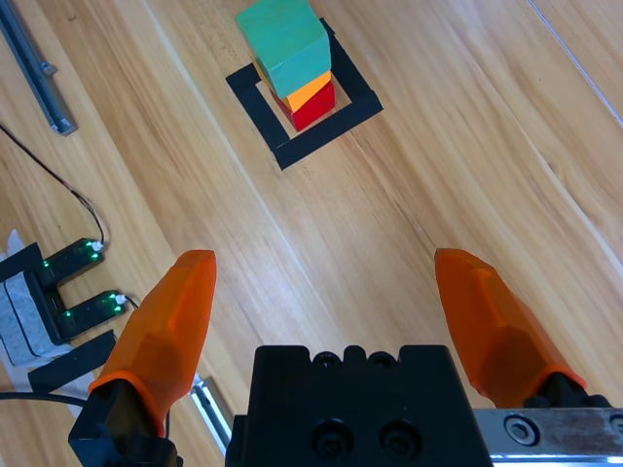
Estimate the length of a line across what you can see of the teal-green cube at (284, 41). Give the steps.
Actual span ≈ 4.1 cm
Opposite edges: (256, 58), (319, 22)
Span in pixels = √((319 − 256)² + (58 − 22)²) = 73 px
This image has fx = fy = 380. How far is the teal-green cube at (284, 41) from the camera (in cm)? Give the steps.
Depth = focal length × actual span ÷ span in pixels = 380 × 4.1 ÷ 73 = 21.3 cm
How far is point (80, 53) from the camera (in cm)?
35.9
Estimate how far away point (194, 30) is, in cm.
35.0
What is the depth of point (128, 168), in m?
0.345
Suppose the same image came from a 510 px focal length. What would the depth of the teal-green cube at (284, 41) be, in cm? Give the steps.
Depth = focal length × actual span ÷ span in pixels = 510 × 4.1 ÷ 73 = 28.6 cm
